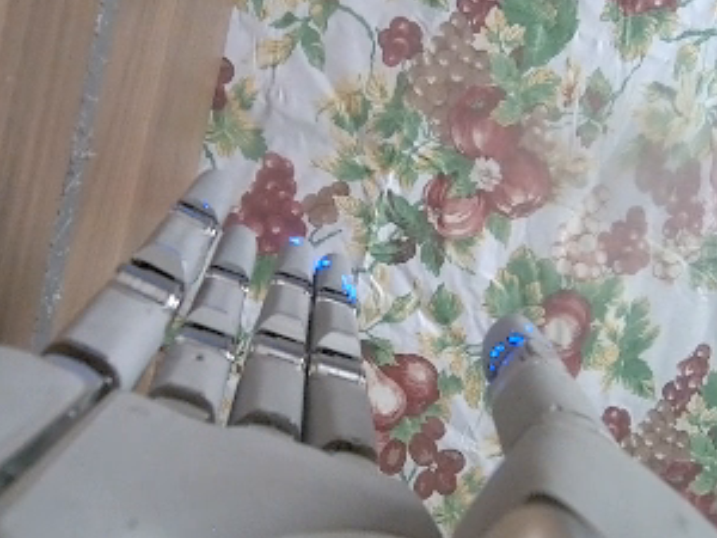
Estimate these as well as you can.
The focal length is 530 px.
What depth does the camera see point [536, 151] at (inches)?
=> 21
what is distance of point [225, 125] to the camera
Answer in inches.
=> 20
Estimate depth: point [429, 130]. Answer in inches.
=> 21
